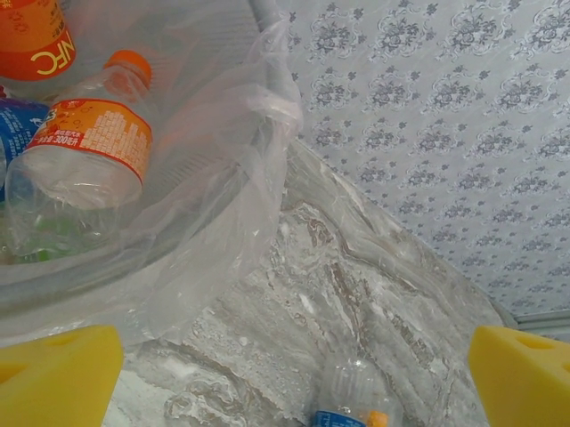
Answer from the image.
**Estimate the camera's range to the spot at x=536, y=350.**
That's 74 mm.

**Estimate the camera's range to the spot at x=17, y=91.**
That's 251 mm.

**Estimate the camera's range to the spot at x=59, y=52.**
That's 244 mm.

